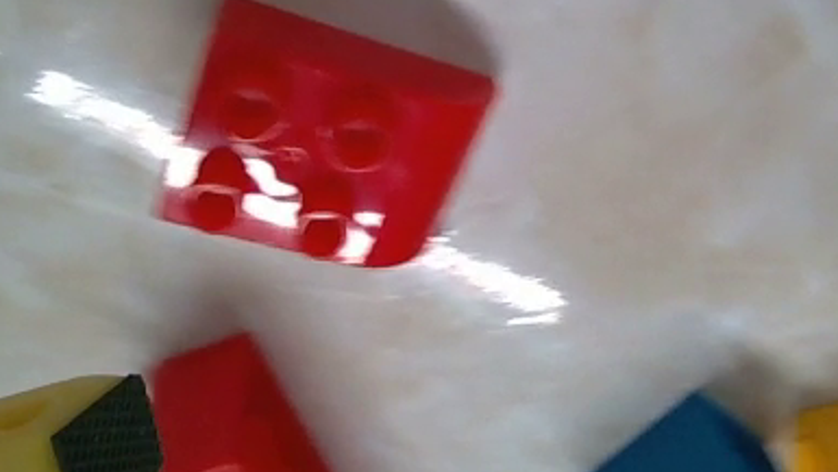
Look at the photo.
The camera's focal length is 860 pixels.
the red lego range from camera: 0.125 m.
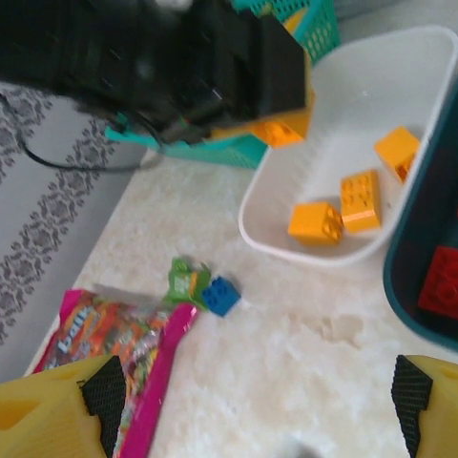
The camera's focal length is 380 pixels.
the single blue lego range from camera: 0.397 m.
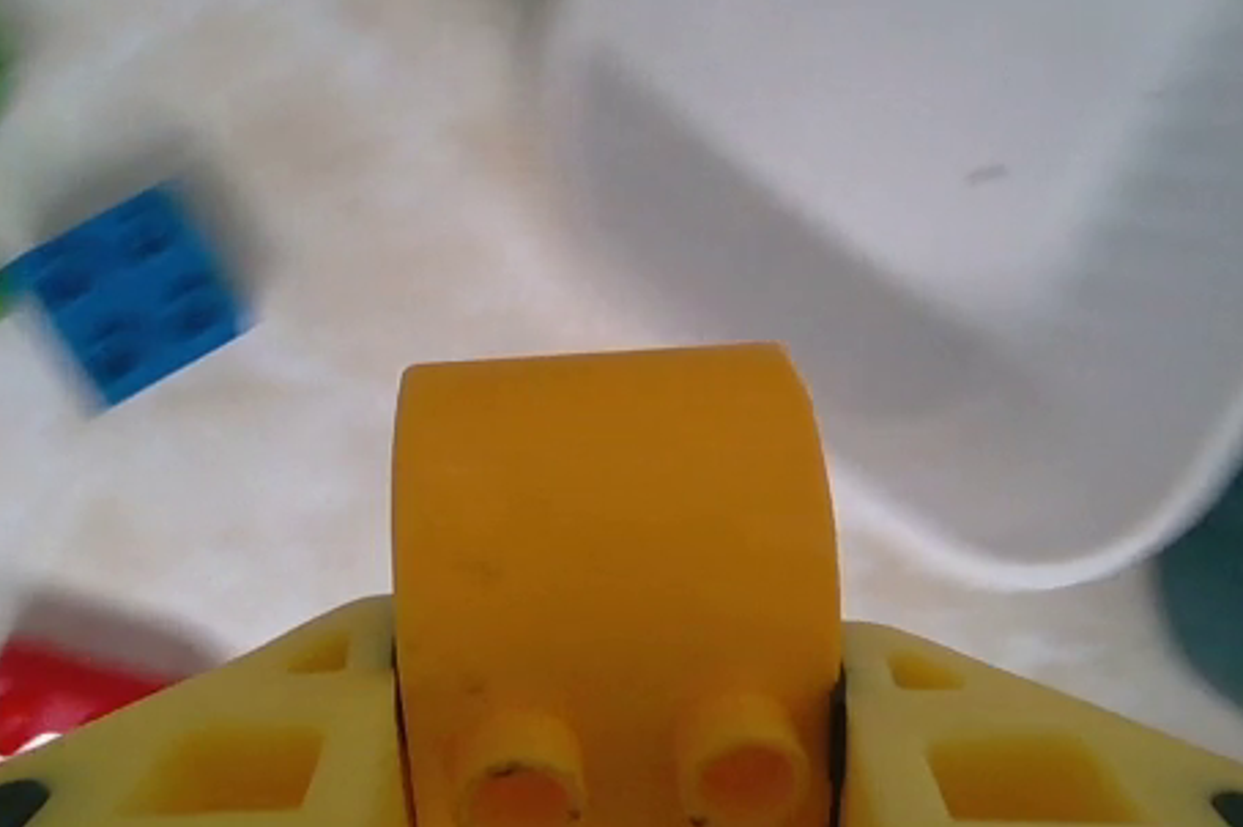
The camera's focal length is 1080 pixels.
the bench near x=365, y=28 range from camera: 0.221 m.
